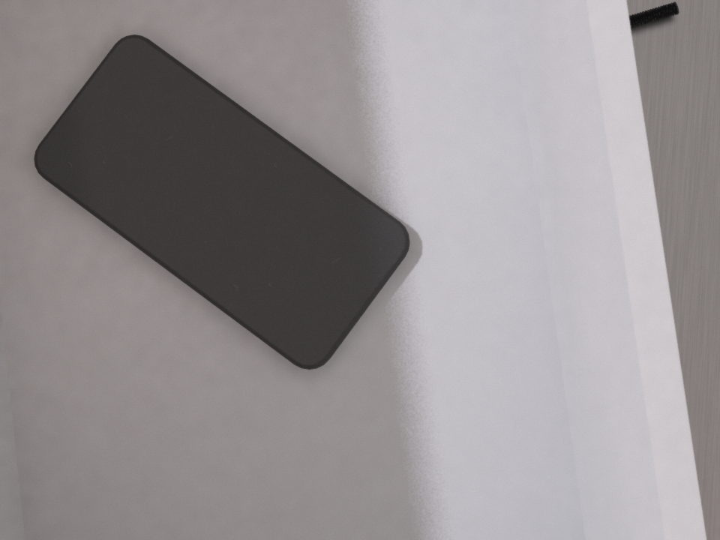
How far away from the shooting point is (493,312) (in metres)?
0.627

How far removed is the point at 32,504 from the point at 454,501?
7.12 inches

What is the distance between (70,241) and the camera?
25.10 inches

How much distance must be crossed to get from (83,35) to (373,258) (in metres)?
0.164

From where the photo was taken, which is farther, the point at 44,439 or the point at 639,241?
the point at 44,439

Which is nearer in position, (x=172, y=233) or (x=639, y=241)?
(x=639, y=241)

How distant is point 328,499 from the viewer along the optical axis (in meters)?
0.622

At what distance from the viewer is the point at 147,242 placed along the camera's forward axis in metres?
0.628

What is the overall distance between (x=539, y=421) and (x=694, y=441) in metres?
0.066

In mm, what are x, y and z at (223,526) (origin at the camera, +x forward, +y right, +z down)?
(623, -58, 110)

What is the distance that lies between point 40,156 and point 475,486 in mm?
235

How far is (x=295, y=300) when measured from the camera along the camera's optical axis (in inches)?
24.52

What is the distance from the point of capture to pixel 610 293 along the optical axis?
1.467 ft

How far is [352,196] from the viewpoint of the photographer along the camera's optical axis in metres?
0.626

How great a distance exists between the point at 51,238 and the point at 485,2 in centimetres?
21.6

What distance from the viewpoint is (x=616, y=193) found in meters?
0.412

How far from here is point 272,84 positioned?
64.1 centimetres

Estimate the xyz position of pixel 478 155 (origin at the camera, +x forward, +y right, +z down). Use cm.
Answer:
(63.4, 5.2, -5.0)

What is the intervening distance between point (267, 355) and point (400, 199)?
0.089 meters

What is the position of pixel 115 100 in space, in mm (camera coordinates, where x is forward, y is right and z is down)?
(634, -106, -74)
